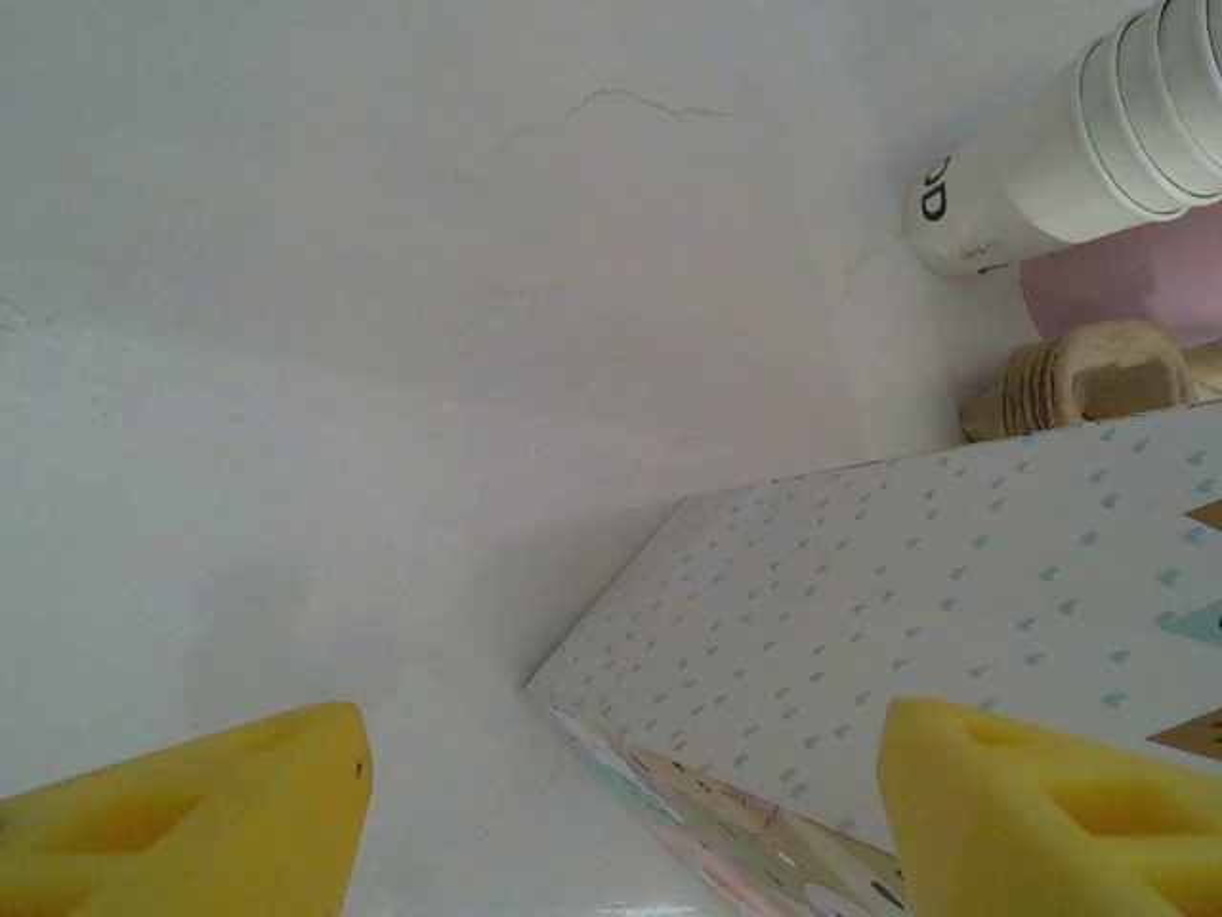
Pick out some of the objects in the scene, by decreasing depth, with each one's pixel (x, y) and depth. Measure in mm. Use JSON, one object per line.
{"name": "pink cup", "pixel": [1169, 274], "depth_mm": 385}
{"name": "white paper cup", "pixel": [1033, 182], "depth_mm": 343}
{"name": "white paper cup", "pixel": [1110, 132], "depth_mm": 308}
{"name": "white paper cup", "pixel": [1156, 123], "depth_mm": 293}
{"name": "white patterned cardboard box", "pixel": [760, 644], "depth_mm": 197}

